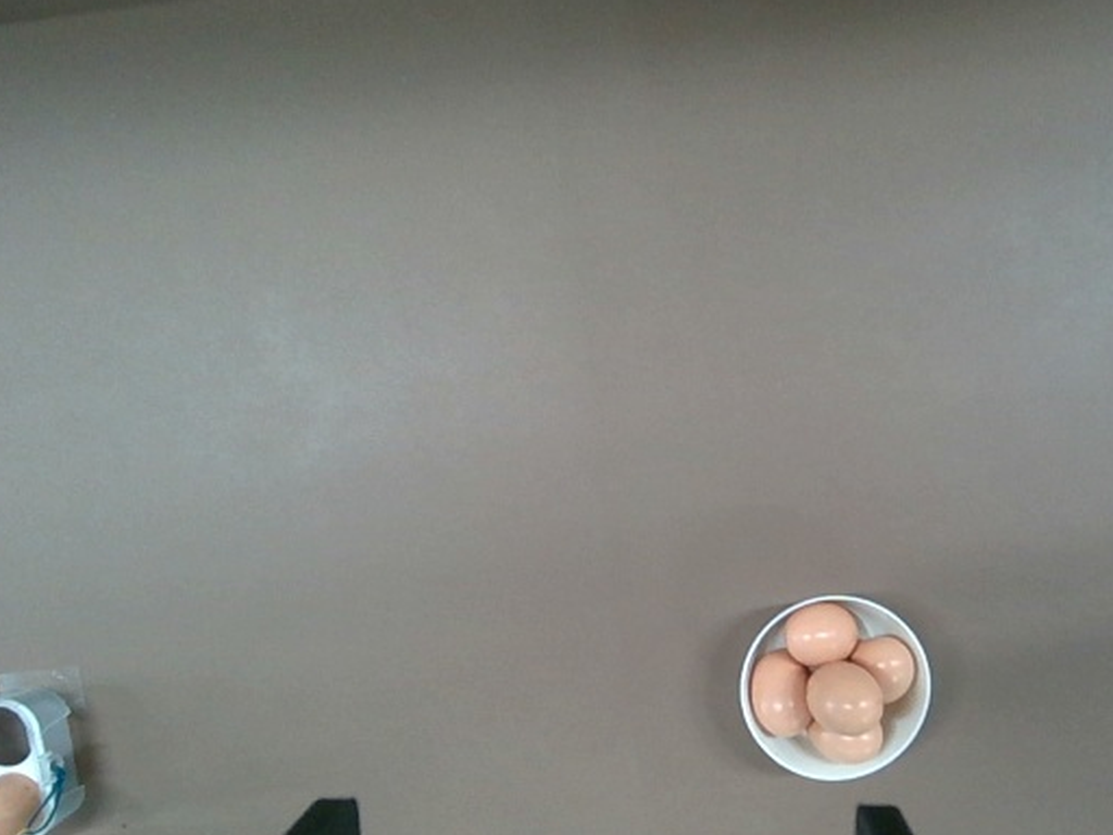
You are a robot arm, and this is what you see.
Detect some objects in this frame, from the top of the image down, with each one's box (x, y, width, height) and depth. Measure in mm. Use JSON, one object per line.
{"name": "brown egg", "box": [785, 602, 74, 66], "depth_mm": 518}
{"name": "brown egg", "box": [852, 635, 63, 70], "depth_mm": 524}
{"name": "brown egg", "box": [750, 650, 61, 87], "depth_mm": 525}
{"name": "brown egg", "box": [806, 661, 77, 74], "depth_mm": 496}
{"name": "brown egg", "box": [809, 722, 74, 41], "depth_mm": 517}

